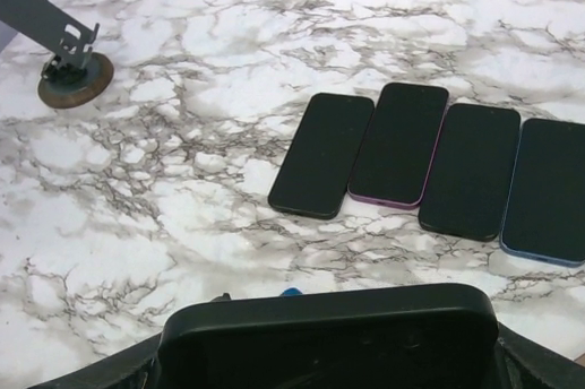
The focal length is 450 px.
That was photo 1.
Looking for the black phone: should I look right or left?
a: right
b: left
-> a
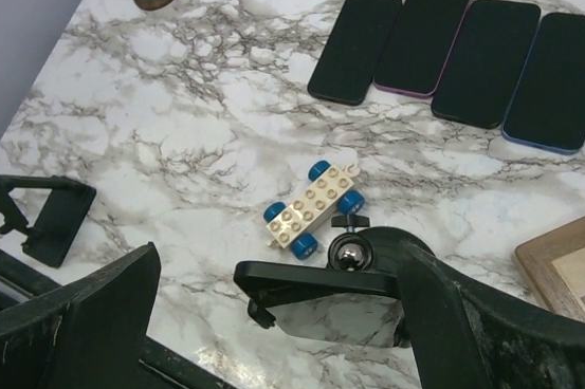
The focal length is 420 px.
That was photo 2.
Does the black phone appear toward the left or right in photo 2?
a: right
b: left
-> a
